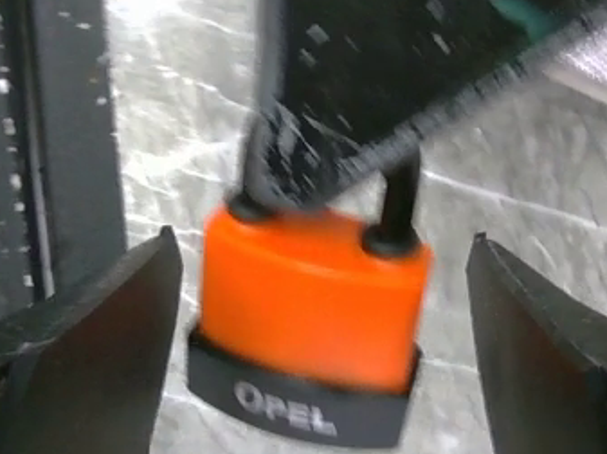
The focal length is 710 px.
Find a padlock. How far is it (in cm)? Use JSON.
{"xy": [303, 341], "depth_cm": 12.6}
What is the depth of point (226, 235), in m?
0.128
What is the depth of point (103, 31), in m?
0.283
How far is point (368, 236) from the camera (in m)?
0.124
